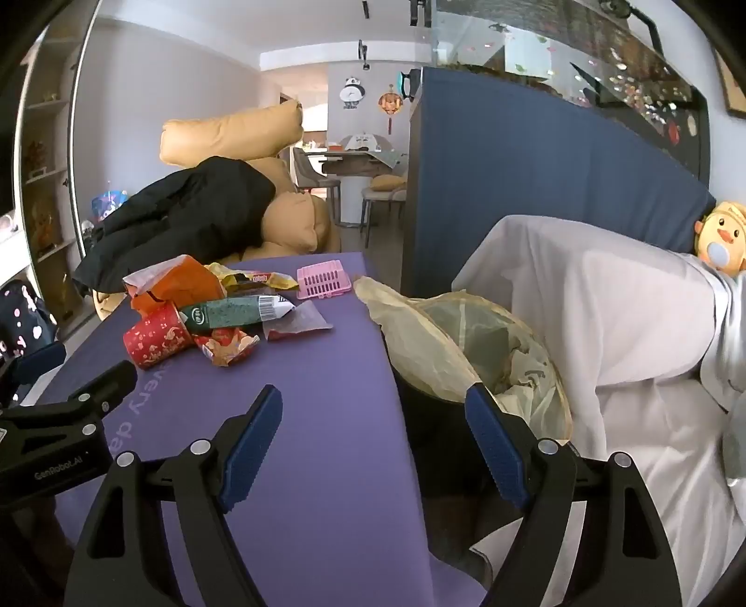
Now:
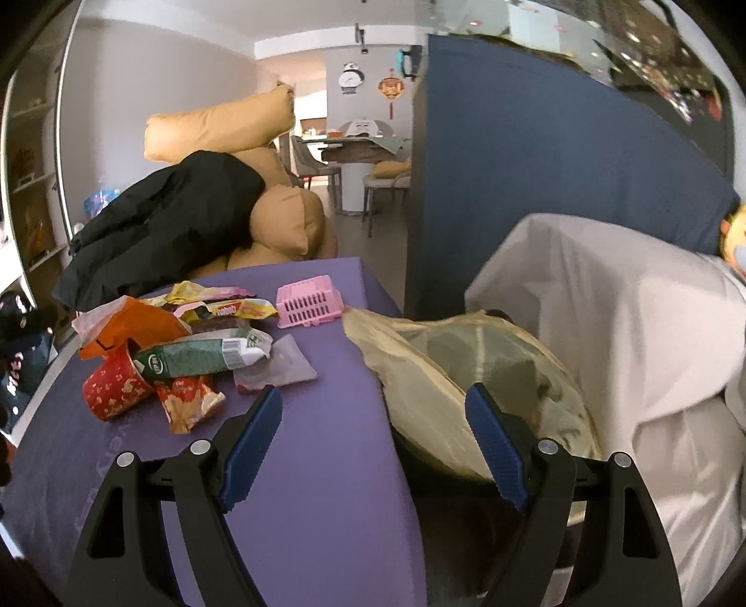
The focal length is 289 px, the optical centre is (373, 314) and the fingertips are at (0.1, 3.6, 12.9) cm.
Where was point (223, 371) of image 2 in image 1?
[256, 322]
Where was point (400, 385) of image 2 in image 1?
[399, 327]
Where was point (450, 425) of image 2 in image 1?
[437, 357]
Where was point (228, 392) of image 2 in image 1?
[258, 341]
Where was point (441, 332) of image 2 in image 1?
[431, 306]
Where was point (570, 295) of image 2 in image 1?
[537, 279]
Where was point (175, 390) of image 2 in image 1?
[214, 336]
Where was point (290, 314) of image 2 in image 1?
[308, 287]
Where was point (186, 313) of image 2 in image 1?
[226, 277]
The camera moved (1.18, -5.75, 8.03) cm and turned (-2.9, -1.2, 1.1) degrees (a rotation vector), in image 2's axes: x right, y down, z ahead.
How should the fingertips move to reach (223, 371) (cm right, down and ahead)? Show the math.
Match in image 1: (256, 322)
Lens distortion: too large to triangulate
Depth ≈ 27.4 cm
Right of the camera ≈ -16.0 cm
Down from the camera ≈ 6.1 cm
Offset = (right, down, depth) - fingertips = (-16.0, 6.1, 27.4) - (0.1, 3.6, 12.9) = (-16.1, 2.5, 14.5) cm
Is that point where the fingertips would close? no
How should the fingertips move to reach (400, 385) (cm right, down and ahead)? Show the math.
Match in image 1: (399, 327)
Lens distortion: small
Without the rotation = (399, 327) rotated by (2.9, 1.2, -1.1) degrees = (405, 312)
Shift in y = 312 - 385 = -73 px
Pixels from centre = 312 - 314 = -2 px
Depth = (focal length × move down - pixels from centre × move ahead) / shift = (289 × (-5.75) - (-2) × 8.03) / (-73) = (-1661.75 - (-16.06)) / (-73) = -1645.69 / (-73) = 22.5 cm
Right of the camera ≈ 2.2 cm
Down from the camera ≈ 5.7 cm
Offset = (right, down, depth) - fingertips = (2.2, 5.7, 22.5) - (0.1, 3.6, 12.9) = (2.1, 2.1, 9.6) cm
Is that point where the fingertips would close? no
